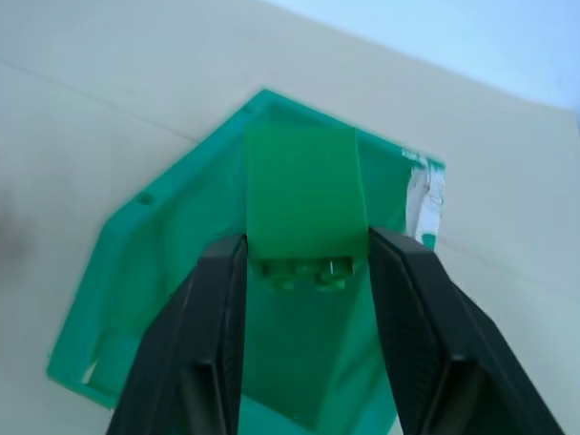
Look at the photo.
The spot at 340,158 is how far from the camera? 4.3 inches
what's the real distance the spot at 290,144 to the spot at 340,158 0.6 inches
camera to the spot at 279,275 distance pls 3.9 inches
